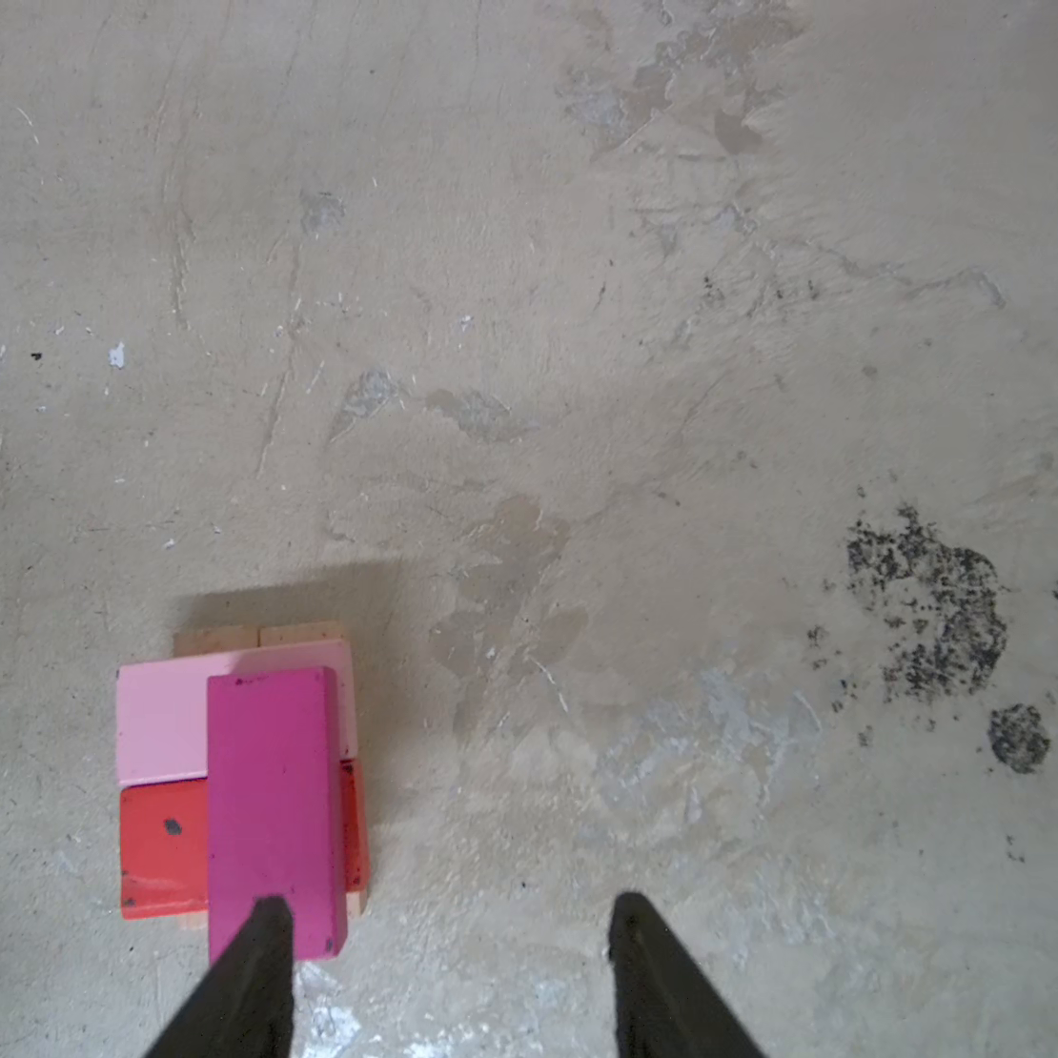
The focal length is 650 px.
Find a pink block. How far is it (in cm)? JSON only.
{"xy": [274, 752], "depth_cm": 15.1}
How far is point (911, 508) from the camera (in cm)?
20.8
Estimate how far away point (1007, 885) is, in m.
0.185
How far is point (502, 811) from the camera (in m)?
0.190
